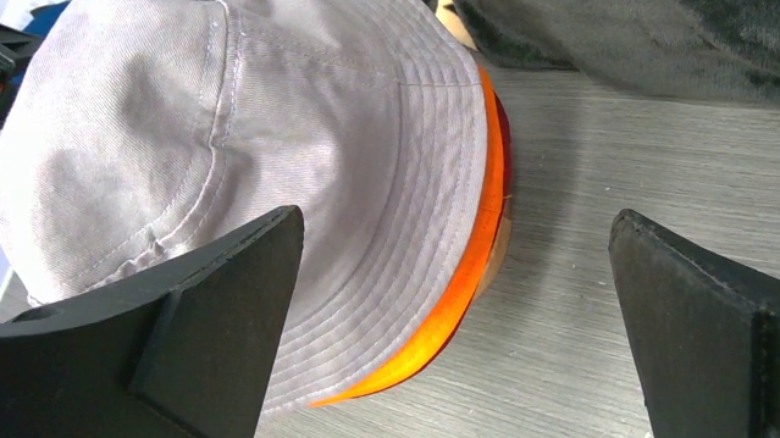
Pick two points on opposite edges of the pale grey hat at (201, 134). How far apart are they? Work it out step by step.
Physical span ~ 18.1 cm
Endpoints: (37, 56), (460, 257)
Span in the image = sqrt((460 - 37)**2 + (257 - 56)**2) = 468 px
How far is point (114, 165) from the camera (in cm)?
16.5
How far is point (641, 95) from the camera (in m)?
0.376
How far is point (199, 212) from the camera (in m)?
0.178
